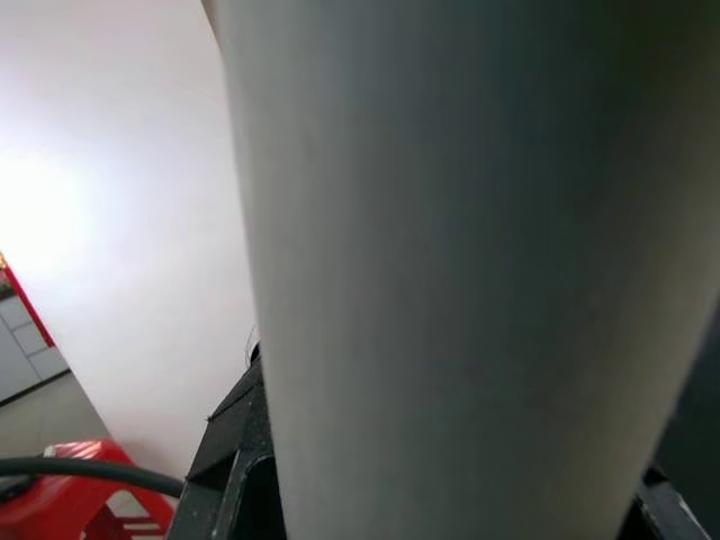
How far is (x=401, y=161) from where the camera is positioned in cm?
4.4

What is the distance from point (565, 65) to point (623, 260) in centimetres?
2.0

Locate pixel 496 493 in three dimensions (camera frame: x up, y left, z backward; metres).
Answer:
(-0.029, -0.017, -0.057)

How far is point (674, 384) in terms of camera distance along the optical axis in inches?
2.29

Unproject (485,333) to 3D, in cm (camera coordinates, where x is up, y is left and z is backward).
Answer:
(-0.7, -1.3, -4.8)

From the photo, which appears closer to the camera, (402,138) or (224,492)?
(402,138)

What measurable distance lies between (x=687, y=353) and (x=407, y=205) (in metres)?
0.042

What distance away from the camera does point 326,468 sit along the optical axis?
0.062m

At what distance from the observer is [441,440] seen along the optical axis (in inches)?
2.15

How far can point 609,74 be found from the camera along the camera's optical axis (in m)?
0.040

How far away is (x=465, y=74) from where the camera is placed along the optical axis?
1.60 inches

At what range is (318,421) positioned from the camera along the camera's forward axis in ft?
0.197

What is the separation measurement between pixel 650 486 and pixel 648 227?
42 millimetres

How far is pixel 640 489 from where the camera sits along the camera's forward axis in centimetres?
6.4

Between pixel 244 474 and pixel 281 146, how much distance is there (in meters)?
0.044

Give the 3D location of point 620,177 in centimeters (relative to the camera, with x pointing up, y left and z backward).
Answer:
(0.8, -2.5, -4.3)

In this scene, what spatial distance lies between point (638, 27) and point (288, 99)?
0.033 metres

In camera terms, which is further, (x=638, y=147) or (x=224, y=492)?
(x=224, y=492)

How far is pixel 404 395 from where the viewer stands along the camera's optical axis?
2.10 inches

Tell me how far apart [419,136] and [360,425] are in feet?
0.117
